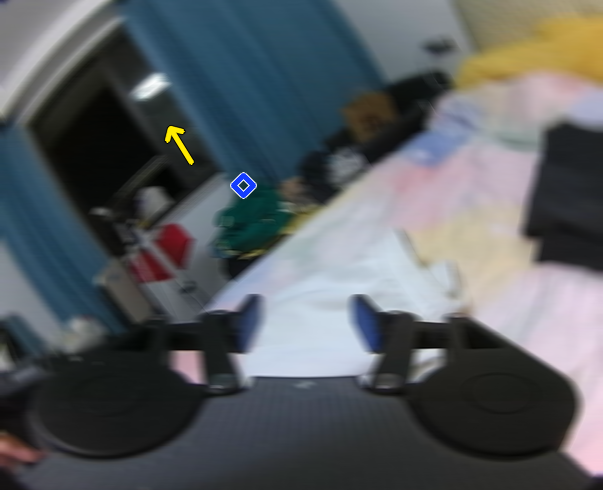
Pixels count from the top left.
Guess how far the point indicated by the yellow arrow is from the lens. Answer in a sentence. The point indicated by the yellow arrow lies at roughly 1.85 m from the camera.
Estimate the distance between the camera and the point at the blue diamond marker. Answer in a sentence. The point at the blue diamond marker lies at roughly 1.92 m from the camera.
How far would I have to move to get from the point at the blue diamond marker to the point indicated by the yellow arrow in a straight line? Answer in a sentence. Measured in 3D, the distance from the point at the blue diamond marker to the point indicated by the yellow arrow is 0.77 m.
